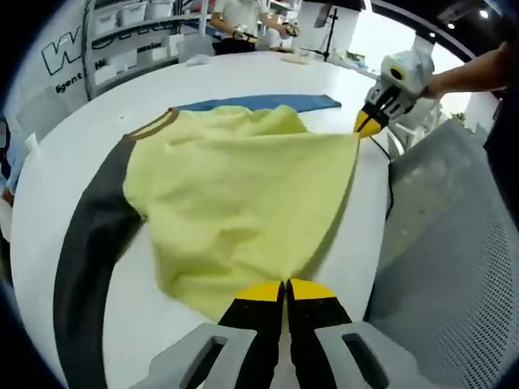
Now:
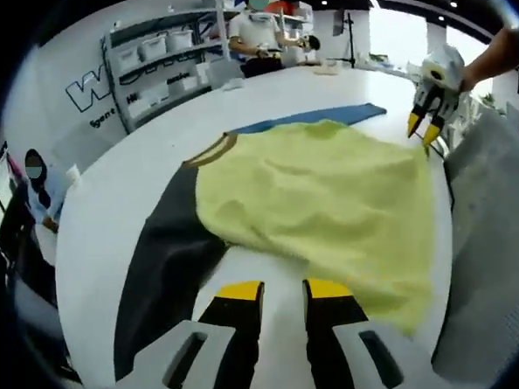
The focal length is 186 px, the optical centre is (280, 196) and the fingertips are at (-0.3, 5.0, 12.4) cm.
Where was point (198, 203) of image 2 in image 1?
[127, 176]
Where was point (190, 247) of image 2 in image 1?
[113, 221]
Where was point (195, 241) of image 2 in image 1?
[118, 215]
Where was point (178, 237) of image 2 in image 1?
[105, 210]
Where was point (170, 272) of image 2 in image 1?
[95, 244]
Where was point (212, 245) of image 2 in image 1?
[131, 219]
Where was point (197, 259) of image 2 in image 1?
[117, 232]
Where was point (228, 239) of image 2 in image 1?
[145, 214]
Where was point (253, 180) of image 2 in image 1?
[183, 158]
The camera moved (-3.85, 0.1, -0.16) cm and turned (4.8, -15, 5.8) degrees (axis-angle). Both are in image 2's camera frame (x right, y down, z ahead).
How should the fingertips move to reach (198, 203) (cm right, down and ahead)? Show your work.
Same point in image 1: (127, 176)
Lens distortion: too large to triangulate
Depth by eye: about 23.8 cm
Right of the camera: about -11.2 cm
Down from the camera: about 0.9 cm
Offset = (right, down, depth) - fingertips = (-11.2, 0.9, 23.8) - (-0.3, 5.0, 12.4) = (-10.9, -4.1, 11.4) cm
Is that point where the fingertips would close? no
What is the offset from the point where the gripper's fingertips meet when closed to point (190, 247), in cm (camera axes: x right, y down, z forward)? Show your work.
Same point in image 1: (113, 221)
Lens distortion: too large to triangulate
Depth by eye: about 17.8 cm
Right of the camera: about -9.6 cm
Down from the camera: about 5.5 cm
Offset = (right, down, depth) - fingertips = (-9.6, 5.5, 17.8) - (-0.3, 5.0, 12.4) = (-9.3, 0.5, 5.4) cm
Is that point where the fingertips would close? no
